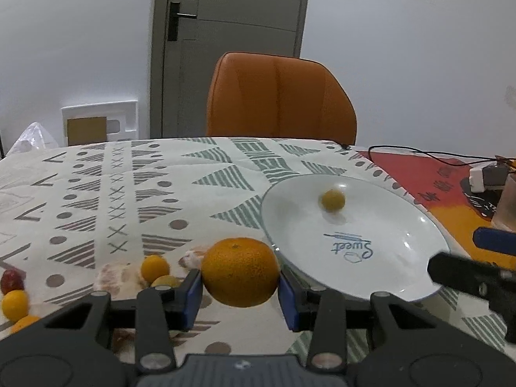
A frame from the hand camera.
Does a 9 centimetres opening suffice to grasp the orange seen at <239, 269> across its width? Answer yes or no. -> yes
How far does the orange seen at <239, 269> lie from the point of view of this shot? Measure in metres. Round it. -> around 0.13 metres
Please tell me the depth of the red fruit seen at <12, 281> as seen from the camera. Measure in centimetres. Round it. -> around 18 centimetres
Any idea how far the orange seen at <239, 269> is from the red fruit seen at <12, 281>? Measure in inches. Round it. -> around 8 inches
